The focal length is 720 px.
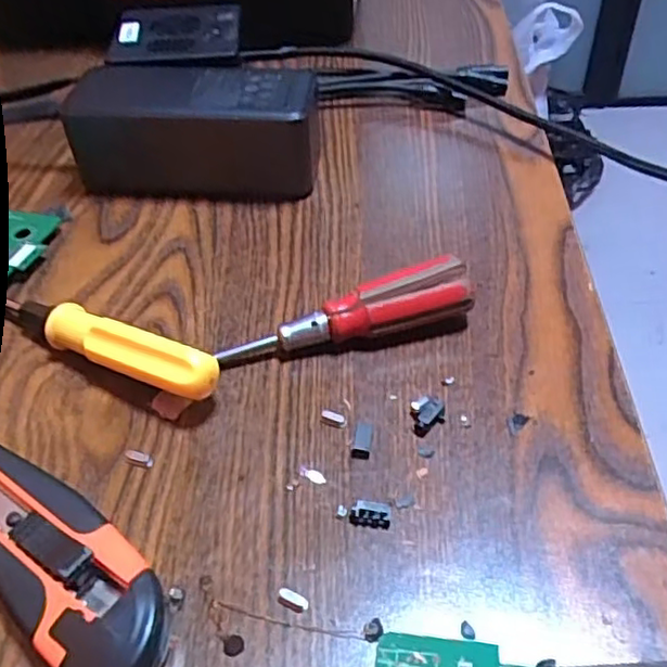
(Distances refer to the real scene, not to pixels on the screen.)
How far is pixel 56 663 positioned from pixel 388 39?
0.459 metres

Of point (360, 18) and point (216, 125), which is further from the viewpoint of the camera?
point (360, 18)

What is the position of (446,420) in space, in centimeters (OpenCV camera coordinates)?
(4.4, 3.4, 28.2)

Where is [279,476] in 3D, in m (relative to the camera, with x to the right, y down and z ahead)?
(-0.020, 0.053, 0.266)

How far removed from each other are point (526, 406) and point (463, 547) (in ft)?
0.222

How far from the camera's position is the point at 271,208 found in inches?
15.04

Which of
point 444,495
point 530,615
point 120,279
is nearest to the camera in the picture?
point 530,615

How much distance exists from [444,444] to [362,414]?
0.034 m

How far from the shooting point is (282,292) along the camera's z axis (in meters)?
0.335

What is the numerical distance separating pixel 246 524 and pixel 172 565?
1.11 inches

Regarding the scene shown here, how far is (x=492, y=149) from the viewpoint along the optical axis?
42.0cm

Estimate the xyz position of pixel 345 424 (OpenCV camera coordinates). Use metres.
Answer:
(0.005, 0.035, 0.281)

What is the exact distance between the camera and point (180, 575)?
240 mm

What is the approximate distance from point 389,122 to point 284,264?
147 mm

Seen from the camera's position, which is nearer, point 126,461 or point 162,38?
point 126,461

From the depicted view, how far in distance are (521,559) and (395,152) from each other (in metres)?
0.254

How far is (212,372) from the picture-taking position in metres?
0.277

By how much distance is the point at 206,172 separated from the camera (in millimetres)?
376

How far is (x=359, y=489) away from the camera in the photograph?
0.263 meters

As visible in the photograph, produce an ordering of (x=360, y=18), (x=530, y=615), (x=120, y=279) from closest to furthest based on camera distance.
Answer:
(x=530, y=615)
(x=120, y=279)
(x=360, y=18)

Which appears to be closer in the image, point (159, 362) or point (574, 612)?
point (574, 612)

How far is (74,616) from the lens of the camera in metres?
0.214

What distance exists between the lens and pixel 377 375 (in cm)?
30.0
